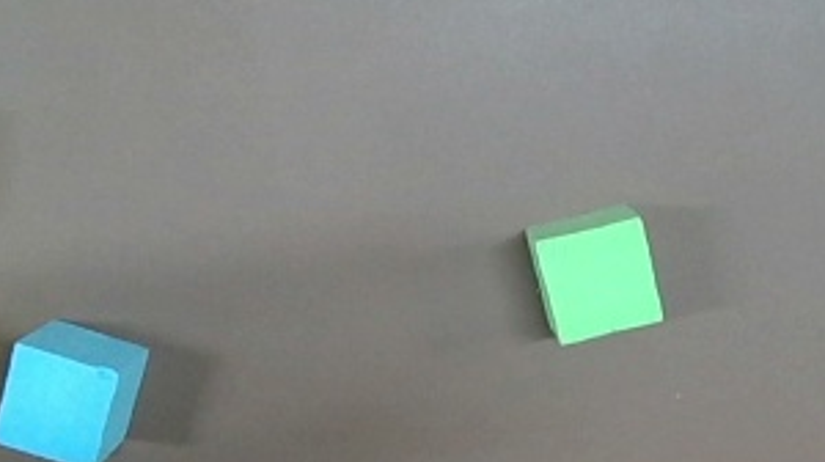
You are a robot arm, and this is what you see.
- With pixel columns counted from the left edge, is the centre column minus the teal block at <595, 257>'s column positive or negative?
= negative
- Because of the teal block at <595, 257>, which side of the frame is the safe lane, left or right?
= left
